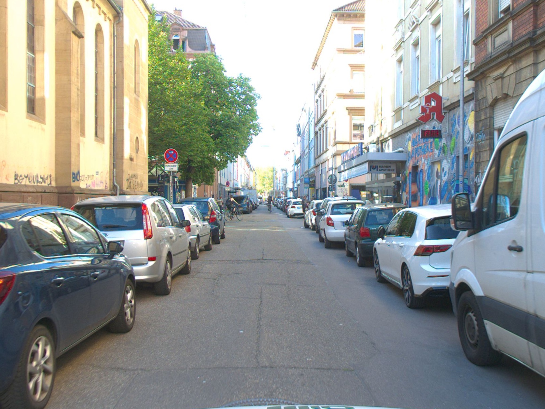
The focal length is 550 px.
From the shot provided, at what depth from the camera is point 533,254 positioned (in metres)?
4.11

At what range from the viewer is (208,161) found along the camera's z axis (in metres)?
38.7

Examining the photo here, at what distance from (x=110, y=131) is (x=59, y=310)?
20379 mm

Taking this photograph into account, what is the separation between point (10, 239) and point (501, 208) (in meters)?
4.11

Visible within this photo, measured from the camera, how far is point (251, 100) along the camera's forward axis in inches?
1666

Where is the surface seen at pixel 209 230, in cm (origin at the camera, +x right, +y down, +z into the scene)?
(-186, 73, 1630)

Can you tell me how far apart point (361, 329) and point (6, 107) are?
11.4m

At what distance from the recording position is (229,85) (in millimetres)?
41283

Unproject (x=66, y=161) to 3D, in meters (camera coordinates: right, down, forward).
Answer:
(-6.39, -1.27, 17.20)

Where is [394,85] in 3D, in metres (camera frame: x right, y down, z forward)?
(5.66, -5.26, 25.44)

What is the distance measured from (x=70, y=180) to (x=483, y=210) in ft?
48.3

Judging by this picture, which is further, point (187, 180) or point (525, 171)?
point (187, 180)

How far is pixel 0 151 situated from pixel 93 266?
32.9 feet

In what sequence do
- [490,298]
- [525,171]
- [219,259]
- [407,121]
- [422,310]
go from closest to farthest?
[525,171] → [490,298] → [422,310] → [219,259] → [407,121]

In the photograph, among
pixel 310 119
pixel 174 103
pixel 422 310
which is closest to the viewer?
pixel 422 310

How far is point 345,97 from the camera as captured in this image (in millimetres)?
45299

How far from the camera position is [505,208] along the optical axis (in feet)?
16.5

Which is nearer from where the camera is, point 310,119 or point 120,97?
point 120,97

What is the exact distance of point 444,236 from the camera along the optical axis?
7.64 metres

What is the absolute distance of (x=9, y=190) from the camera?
45.2 feet

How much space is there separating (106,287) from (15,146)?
10507 millimetres

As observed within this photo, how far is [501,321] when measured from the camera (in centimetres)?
482

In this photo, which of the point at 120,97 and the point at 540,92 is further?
the point at 120,97
